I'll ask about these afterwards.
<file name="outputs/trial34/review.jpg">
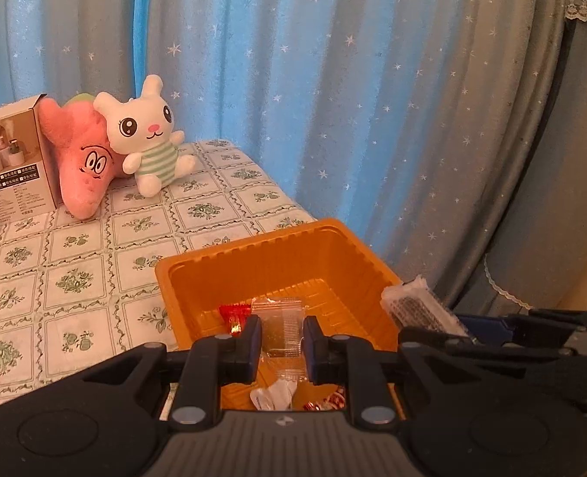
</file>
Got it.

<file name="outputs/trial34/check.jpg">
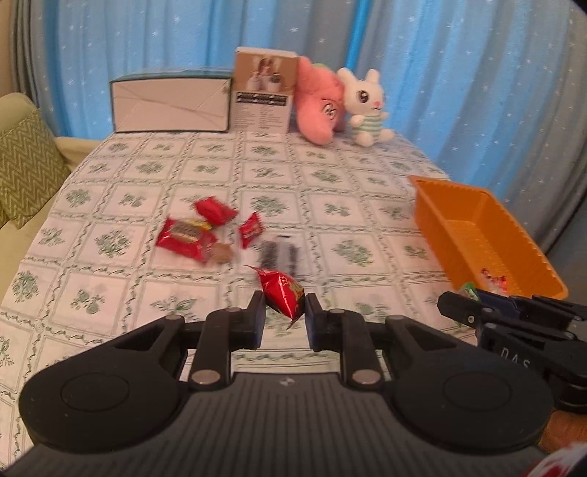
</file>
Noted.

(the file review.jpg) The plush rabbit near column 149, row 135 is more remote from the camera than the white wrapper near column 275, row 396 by 20 cm.
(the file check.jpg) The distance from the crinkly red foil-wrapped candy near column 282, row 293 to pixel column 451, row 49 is 96 cm.
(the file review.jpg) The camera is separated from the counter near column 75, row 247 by 38 cm.
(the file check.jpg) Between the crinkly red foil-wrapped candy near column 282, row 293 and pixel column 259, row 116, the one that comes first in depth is the crinkly red foil-wrapped candy near column 282, row 293.
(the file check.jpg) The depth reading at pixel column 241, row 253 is 32 cm.
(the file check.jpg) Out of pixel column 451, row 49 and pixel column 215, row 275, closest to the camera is pixel column 215, row 275.
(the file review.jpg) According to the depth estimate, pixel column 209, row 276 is 32 cm from the camera.
